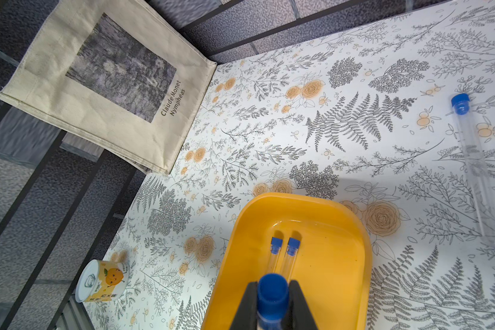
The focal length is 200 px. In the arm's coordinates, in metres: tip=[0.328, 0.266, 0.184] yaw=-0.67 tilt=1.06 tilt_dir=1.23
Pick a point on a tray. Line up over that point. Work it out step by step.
Tray: at (330, 271)
Where the gripper would land: (346, 297)
Gap right in the picture ≈ -0.014 m
Gap up in the picture ≈ 0.026 m
Picture right, in the arm's axes = (cos(yaw), sin(yaw)) = (cos(-0.67), sin(-0.67)) = (0.784, -0.621)
Picture up, in the arm's axes = (-sin(yaw), cos(yaw)) = (0.621, 0.784)
Move = gap right × picture right + gap up × picture up = -0.014 × (0.784, -0.621) + 0.026 × (0.621, 0.784) = (0.005, 0.029) m
New position = tip + move = (0.328, 0.266) + (0.005, 0.029) = (0.333, 0.295) m
Length of the move = √(0.005² + 0.029²) = 0.029 m
Lined up already (within 0.02 m)? 0.029 ≥ 0.02, so no
